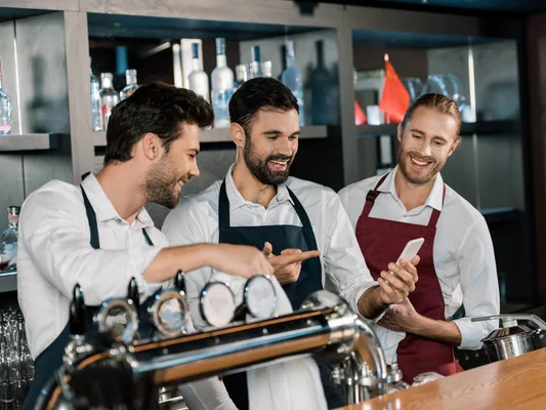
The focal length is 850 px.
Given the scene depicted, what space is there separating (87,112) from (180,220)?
2.00 ft

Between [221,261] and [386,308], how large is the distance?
935 millimetres

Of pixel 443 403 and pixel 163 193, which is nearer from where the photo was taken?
pixel 443 403

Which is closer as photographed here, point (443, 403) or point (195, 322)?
point (443, 403)

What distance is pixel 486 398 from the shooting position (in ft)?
5.58

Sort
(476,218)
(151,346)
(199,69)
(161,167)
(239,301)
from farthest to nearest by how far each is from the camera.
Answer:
(199,69)
(476,218)
(161,167)
(239,301)
(151,346)

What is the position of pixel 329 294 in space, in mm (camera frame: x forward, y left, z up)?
(1523, -101, -160)

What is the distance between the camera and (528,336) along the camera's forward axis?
80.2 inches

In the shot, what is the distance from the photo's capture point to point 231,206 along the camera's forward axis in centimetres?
253

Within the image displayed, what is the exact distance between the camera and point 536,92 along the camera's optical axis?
174 inches

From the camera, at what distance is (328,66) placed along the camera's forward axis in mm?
3588

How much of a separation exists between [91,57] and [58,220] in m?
1.59

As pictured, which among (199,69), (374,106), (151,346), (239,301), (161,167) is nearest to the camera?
(151,346)

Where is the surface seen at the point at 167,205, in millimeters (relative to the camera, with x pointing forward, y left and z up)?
(2097, 259, -1)

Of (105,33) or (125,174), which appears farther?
(105,33)

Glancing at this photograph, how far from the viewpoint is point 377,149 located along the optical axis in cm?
435

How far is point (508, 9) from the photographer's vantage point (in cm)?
425

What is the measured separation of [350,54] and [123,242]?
181cm

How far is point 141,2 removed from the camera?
9.70 feet

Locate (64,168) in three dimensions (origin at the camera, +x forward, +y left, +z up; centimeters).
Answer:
(286, 70, 12)

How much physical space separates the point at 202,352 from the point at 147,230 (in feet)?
3.03

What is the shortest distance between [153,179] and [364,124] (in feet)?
6.34

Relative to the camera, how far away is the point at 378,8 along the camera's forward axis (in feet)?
12.1
